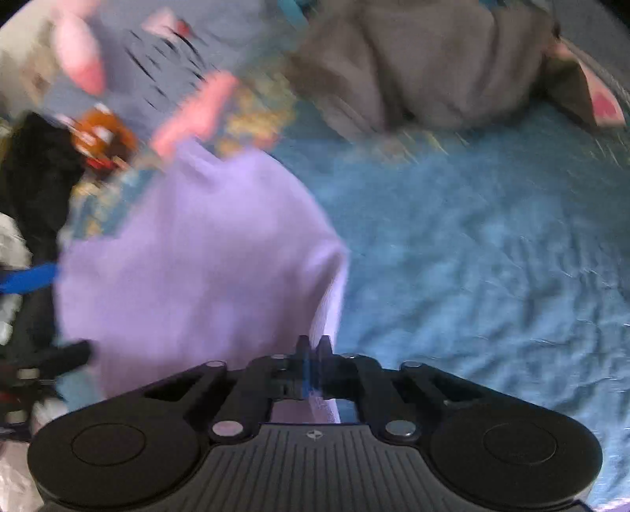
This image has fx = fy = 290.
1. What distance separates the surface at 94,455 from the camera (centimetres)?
3.7 centimetres
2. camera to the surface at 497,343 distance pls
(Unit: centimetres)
13.8 centimetres
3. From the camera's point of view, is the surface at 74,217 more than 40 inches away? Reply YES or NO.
NO
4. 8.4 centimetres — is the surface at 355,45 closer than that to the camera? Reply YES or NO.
NO
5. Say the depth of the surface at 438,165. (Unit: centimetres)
19.6 centimetres
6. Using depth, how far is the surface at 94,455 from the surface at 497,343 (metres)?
0.177 metres
